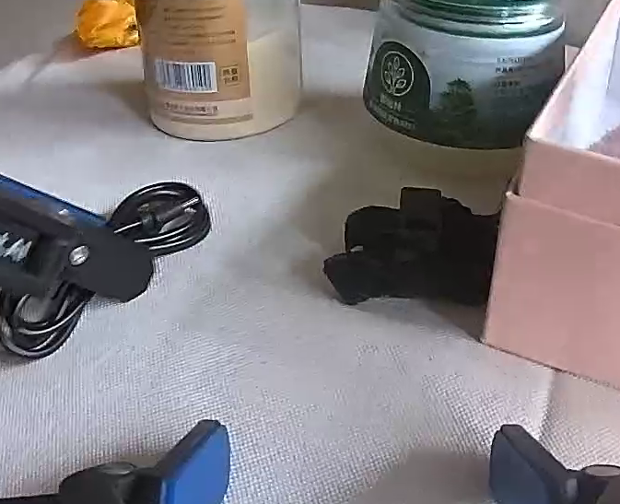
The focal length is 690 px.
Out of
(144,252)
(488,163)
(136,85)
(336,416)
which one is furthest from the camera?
(136,85)

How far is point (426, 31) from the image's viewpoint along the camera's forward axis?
240mm

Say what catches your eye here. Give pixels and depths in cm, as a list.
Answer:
- tabletop (349, 372): 18.7 cm

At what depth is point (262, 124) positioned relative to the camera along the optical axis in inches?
11.74

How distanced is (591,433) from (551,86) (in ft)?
0.459

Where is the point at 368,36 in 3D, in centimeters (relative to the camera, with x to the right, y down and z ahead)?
(3.3, -12.7, 39.0)

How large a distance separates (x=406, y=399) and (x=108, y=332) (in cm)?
9.2

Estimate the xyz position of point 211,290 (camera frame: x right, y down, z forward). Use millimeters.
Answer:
(-31, 12, 217)

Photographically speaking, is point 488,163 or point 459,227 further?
point 488,163

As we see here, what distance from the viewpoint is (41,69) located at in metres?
0.386

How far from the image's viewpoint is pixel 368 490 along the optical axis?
0.156 m

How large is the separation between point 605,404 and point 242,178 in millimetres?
162

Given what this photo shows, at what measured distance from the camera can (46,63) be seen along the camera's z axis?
0.392 metres

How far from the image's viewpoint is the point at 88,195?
266 millimetres

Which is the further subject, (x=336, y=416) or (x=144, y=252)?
(x=144, y=252)

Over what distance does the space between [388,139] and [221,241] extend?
3.71 inches

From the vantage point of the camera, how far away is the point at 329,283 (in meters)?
0.217

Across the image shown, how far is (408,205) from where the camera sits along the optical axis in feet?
0.693
